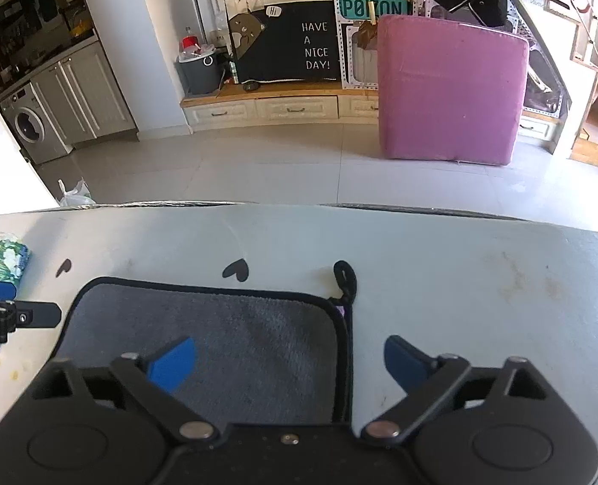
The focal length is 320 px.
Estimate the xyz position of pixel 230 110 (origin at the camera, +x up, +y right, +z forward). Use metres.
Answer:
(0.830, -0.423, 1.842)

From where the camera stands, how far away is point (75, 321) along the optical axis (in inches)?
10.82

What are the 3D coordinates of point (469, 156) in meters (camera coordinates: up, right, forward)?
(0.471, 0.906, 1.479)

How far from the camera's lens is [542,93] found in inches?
51.71

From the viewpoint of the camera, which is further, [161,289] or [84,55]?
[84,55]

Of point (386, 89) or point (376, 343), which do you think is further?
point (386, 89)

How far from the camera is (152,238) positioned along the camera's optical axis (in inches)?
14.09

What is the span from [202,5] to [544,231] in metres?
2.31

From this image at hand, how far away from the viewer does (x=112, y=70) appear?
1630 mm

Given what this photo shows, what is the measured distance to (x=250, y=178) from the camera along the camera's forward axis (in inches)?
63.09

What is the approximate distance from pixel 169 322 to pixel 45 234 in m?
0.34

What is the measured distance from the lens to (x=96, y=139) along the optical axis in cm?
222.0

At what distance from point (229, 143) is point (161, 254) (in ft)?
5.40

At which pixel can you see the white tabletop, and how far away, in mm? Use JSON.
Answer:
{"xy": [434, 263], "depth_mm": 291}

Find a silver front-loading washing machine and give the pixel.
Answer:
(27,125)

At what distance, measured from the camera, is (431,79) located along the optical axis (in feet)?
4.06

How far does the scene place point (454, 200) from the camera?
136.2 centimetres

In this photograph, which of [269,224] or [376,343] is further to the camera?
[269,224]

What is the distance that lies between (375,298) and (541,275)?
190 mm

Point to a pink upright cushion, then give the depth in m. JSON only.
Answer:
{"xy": [451, 88], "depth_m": 1.249}
